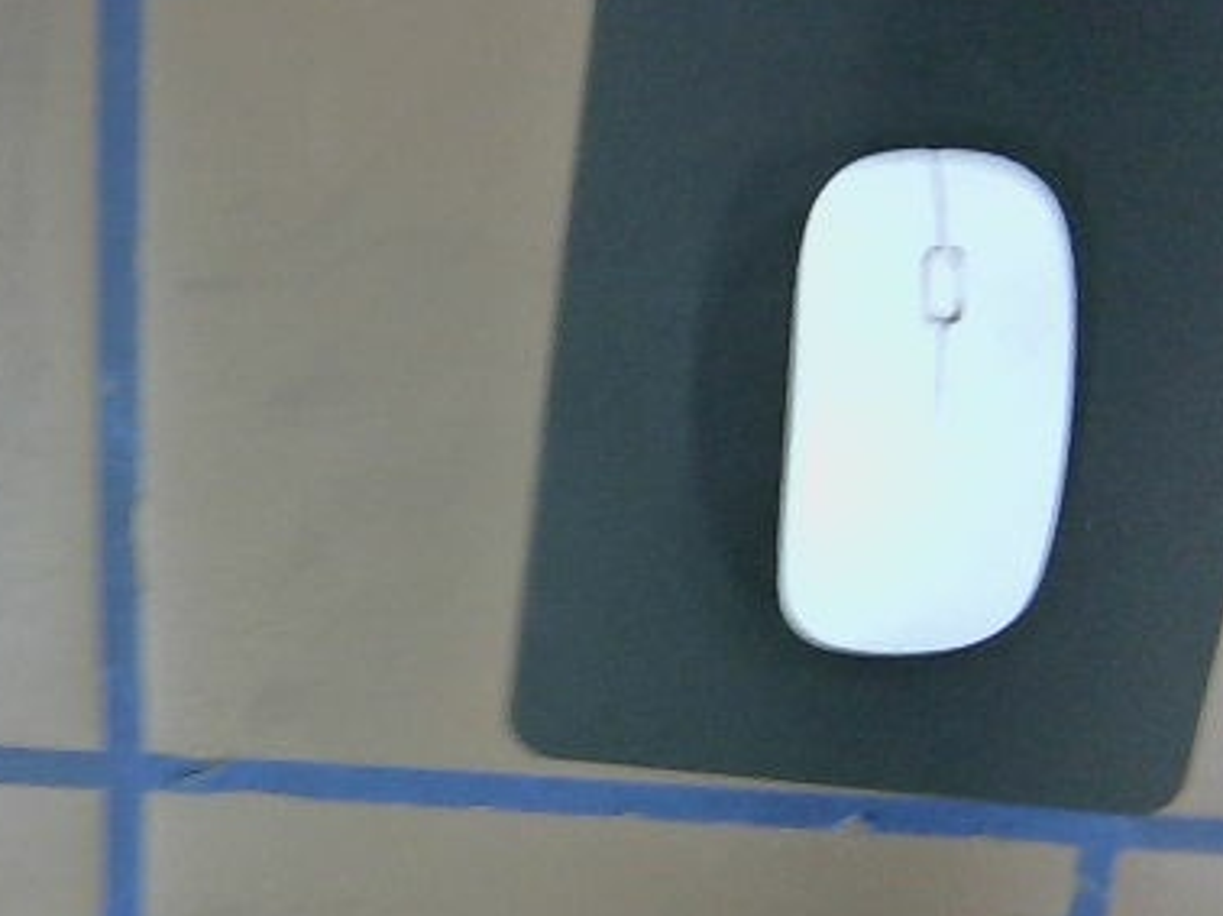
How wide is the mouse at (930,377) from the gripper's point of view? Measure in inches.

roughly 2.4 inches

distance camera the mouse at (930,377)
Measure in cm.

roughly 31.5 centimeters

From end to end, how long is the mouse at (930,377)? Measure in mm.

roughly 111 millimeters

